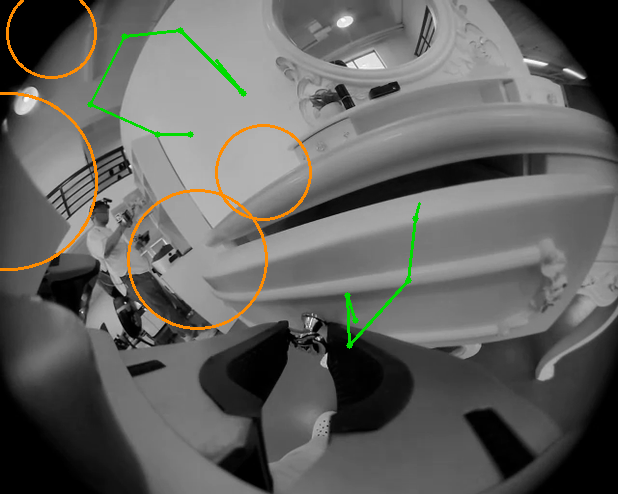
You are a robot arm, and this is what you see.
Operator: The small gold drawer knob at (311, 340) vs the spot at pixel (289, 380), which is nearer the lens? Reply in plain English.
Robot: It's the small gold drawer knob at (311, 340).
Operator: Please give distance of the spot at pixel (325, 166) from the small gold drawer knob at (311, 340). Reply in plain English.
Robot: Roughly 122 mm.
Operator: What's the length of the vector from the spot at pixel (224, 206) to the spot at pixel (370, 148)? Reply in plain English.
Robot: Around 1050 mm.
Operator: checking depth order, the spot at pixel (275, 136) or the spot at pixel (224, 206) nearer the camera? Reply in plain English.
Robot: The spot at pixel (275, 136) sits closer.
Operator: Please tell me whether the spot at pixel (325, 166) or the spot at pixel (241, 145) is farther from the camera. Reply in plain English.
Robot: The spot at pixel (241, 145) is the farther one.
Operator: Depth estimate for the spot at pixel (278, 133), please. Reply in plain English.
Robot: Roughly 469 mm.
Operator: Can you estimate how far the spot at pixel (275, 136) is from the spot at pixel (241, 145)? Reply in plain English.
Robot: The distance is about 198 mm.
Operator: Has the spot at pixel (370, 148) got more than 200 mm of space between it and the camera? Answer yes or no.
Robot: No.
